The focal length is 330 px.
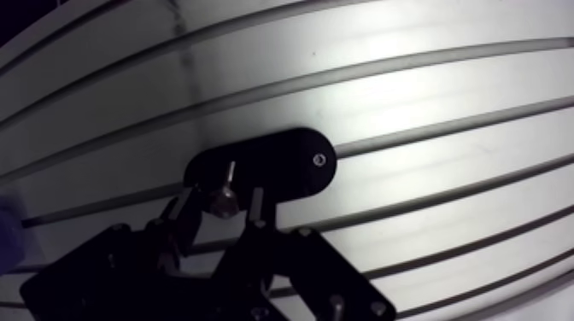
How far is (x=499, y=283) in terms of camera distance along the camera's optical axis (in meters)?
0.24

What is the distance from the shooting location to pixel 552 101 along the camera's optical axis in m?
0.20

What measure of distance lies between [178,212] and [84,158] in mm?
143

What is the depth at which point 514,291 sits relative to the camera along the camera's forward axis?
237 mm

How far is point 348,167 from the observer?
8.62 inches

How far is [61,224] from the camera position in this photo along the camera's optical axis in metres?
0.25

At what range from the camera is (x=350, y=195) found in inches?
8.79

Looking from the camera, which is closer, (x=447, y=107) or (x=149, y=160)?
(x=447, y=107)

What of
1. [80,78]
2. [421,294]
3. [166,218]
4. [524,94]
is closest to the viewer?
[166,218]

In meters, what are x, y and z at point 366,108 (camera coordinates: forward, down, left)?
(0.208, -0.040, -0.055)

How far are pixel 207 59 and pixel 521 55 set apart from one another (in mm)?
232

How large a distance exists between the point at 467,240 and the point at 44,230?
1.239ft

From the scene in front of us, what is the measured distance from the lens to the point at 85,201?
0.782ft

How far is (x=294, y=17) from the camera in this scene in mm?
197

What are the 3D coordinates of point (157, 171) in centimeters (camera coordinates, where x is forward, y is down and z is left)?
(22.8, 0.1, 9.2)

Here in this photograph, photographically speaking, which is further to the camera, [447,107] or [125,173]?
[125,173]

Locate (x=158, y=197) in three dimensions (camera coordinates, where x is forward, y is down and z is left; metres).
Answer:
(0.240, 0.022, 0.097)

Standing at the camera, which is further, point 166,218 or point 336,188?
point 336,188

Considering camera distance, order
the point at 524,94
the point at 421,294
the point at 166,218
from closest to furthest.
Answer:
the point at 166,218
the point at 524,94
the point at 421,294

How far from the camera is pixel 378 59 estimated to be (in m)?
0.20

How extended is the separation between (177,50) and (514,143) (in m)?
0.26

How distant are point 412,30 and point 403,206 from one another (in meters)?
0.12

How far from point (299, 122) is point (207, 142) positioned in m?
0.06
